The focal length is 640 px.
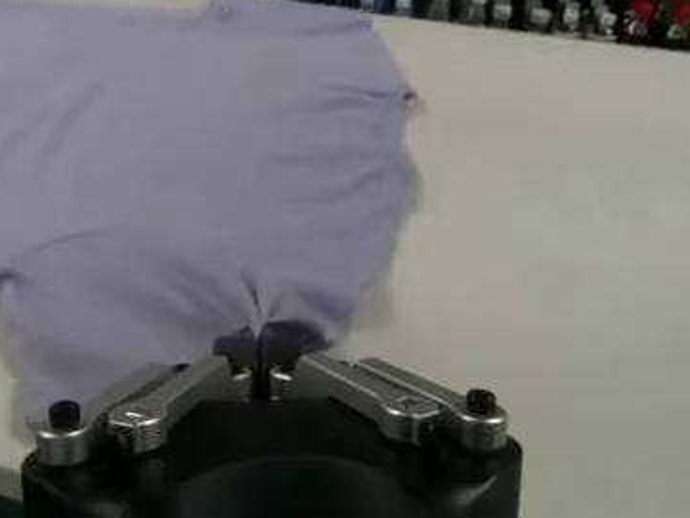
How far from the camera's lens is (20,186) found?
389mm

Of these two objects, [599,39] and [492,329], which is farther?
[599,39]

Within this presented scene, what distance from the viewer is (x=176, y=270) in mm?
331

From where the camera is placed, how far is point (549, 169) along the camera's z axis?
47.2 cm

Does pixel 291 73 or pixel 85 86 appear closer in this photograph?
pixel 85 86

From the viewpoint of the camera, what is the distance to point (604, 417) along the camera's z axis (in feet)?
1.011

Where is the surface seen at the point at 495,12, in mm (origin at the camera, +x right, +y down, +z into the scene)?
(328, -544, 1429)

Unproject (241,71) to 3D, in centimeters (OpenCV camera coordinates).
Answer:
(-9.1, -16.3, 54.2)

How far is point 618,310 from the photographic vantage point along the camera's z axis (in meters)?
0.364

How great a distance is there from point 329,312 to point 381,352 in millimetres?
34

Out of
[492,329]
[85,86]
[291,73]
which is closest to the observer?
[492,329]

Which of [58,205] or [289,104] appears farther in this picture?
[289,104]

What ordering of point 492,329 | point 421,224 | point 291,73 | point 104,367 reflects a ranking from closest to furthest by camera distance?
1. point 104,367
2. point 492,329
3. point 421,224
4. point 291,73

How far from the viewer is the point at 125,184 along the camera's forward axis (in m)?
0.399

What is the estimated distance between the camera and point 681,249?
1.357ft

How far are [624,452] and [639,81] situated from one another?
422 mm

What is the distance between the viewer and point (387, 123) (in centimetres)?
49.8

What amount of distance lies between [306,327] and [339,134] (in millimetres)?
203

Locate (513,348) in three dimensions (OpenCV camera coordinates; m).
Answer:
(0.084, 0.045, 0.334)

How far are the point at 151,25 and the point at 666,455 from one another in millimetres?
554

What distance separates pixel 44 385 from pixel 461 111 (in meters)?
0.386

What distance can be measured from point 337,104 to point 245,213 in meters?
0.170

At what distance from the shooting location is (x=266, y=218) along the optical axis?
38.8 centimetres
